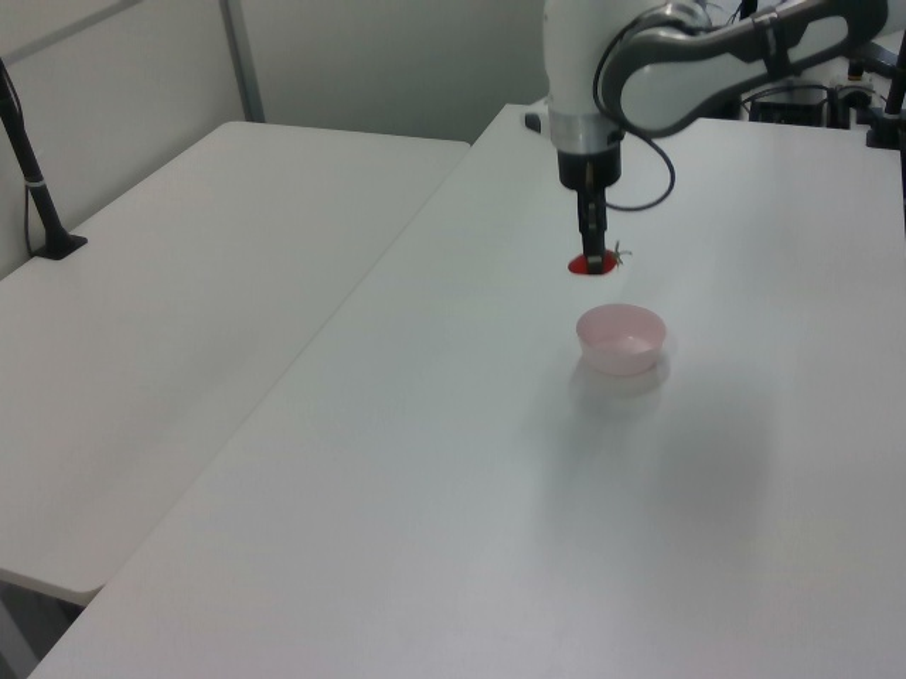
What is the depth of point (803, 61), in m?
0.795
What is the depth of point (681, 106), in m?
0.828
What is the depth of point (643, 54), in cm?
81.9
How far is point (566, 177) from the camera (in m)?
1.021
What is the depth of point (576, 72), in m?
0.919
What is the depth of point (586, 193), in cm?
101.8
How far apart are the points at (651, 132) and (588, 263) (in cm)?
26.3
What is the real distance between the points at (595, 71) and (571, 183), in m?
0.144
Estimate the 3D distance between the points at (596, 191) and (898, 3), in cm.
35.8
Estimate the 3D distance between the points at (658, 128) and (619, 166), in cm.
16.8
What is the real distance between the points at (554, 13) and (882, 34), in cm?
31.3
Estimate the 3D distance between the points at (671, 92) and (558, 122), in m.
0.177
